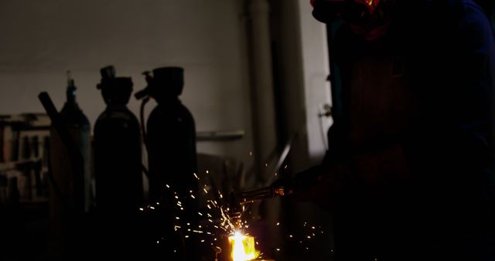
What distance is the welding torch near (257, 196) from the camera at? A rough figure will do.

2.17 m

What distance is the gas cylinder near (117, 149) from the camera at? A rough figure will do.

2.74 m

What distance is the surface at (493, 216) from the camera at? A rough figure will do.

2.36 m

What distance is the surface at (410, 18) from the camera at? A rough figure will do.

2.47 m

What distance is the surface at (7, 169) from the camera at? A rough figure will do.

3.44 m

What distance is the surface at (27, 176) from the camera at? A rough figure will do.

3.47 m

